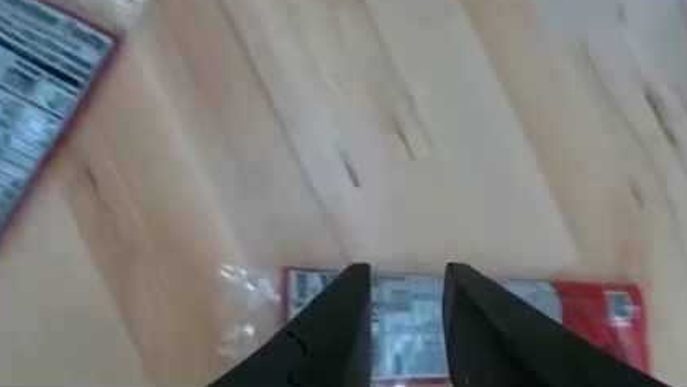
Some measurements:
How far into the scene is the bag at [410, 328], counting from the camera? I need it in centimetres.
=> roughly 20 cm
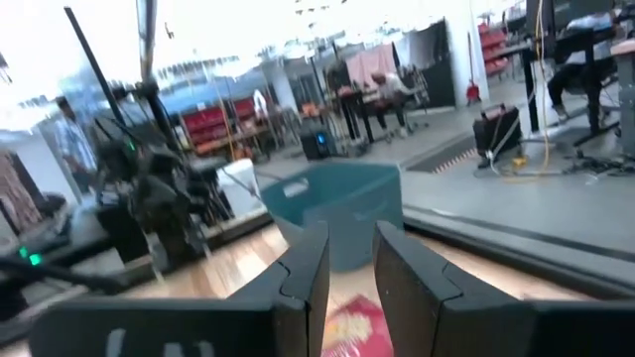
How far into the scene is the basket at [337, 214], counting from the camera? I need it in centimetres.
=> roughly 47 cm
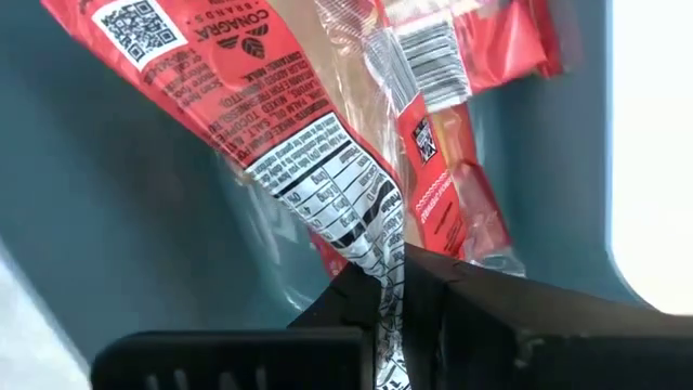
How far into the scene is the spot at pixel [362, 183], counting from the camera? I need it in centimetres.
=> roughly 8 cm
